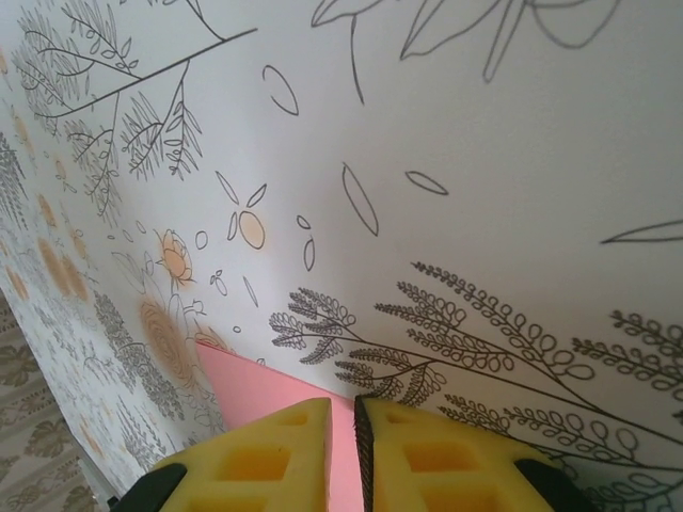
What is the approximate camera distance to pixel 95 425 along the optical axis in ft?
1.32

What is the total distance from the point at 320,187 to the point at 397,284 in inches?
0.89

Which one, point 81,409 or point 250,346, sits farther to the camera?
point 81,409

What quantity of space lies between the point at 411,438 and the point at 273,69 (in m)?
0.07

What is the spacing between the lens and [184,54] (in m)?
0.09

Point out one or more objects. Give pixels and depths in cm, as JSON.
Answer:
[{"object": "folded pink paper", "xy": [256, 390], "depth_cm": 12.7}]

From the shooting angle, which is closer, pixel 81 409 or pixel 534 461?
pixel 534 461

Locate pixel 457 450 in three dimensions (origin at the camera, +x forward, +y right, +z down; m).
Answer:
(0.070, 0.019, 0.033)

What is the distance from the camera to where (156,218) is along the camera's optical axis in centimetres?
12.9

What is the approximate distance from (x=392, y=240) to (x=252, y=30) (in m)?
0.04

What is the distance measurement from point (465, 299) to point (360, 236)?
0.071 feet

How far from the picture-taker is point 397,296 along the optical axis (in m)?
0.07

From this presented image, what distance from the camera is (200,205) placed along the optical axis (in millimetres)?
109

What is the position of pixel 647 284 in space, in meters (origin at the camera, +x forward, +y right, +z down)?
(0.047, 0.035, 0.003)

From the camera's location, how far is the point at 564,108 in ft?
0.15

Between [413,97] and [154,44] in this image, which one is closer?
[413,97]

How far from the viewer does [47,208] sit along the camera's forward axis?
0.712 feet

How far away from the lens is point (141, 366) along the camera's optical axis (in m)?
0.21
